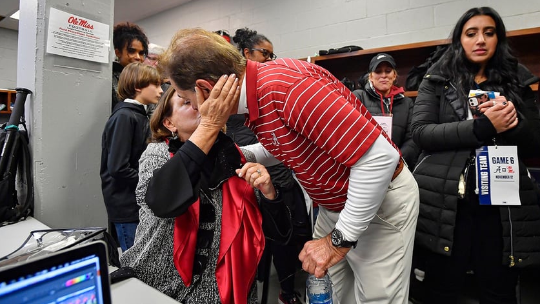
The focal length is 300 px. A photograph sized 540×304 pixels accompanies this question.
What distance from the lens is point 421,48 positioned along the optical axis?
2.58 meters

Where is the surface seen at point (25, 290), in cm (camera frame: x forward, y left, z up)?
(38, 30, -17)

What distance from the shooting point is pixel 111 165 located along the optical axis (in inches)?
63.2

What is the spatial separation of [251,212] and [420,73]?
2222mm

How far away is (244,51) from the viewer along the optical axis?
9.28 ft

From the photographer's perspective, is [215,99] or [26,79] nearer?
[215,99]

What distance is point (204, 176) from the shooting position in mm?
1029

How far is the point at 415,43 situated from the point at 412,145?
968 millimetres

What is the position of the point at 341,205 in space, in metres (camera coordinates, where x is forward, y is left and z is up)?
(1.03, -0.24, -0.18)

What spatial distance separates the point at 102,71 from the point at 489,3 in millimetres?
2998

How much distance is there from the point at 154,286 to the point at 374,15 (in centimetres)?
309

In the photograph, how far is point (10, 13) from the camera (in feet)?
16.3

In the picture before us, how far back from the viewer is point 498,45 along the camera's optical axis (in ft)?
4.48

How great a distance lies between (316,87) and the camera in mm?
775

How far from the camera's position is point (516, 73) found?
4.35 ft

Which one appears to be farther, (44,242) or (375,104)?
(375,104)

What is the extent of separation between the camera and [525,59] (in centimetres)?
241

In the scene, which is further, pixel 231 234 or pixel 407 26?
pixel 407 26

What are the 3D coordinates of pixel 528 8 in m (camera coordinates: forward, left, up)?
(2.42, -2.05, 1.14)

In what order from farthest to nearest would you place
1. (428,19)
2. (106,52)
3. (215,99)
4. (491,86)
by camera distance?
(428,19) > (106,52) > (491,86) > (215,99)

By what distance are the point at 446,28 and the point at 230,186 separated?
2.67 metres

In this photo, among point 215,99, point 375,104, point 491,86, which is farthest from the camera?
point 375,104

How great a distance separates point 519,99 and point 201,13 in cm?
423
